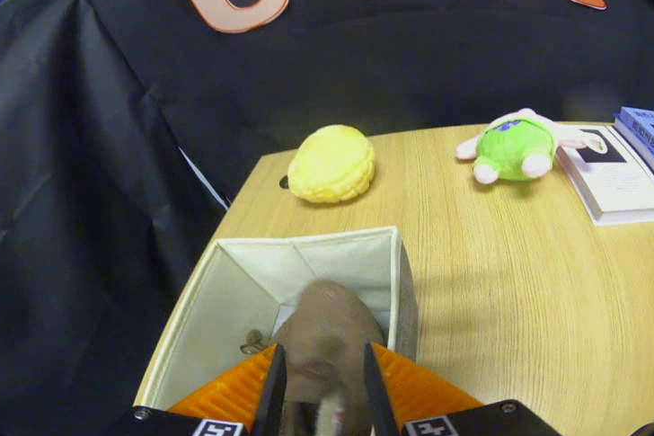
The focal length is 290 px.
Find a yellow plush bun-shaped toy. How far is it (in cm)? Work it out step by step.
Position in the image: (332, 164)
Opposite edges: (288, 164), (375, 164)
Apparent span = 375 - 288 = 87 px
True span ≈ 14.8 cm
Depth = focal length * true span / apparent span = 290 * 14.8 / 87 = 49.3 cm
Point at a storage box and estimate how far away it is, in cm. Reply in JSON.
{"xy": [207, 315], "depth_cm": 26.3}
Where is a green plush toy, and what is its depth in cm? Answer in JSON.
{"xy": [514, 147], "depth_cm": 34.6}
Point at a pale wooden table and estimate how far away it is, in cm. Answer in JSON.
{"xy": [551, 288], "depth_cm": 28.4}
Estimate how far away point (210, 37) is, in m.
0.57
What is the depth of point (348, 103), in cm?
68.8
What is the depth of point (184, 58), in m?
0.63
